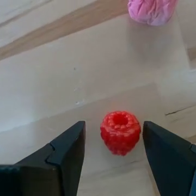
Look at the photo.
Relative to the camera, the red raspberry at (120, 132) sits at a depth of 10.0 centimeters.
